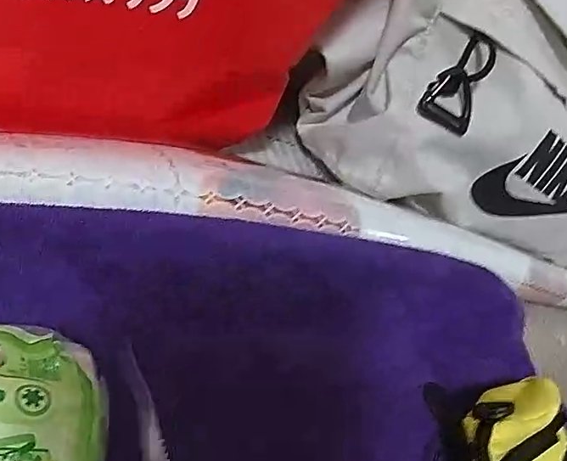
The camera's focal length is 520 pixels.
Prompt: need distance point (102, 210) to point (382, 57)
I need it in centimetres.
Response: Roughly 19 cm in a straight line.

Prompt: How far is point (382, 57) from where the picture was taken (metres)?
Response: I'd estimate 0.28 m.

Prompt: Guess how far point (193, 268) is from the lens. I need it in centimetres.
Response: Maybe 19 cm.

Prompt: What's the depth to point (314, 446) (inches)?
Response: Looks like 8 in.

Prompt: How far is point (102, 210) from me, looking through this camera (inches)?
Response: 7 in.

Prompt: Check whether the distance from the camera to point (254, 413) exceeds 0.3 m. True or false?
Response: false

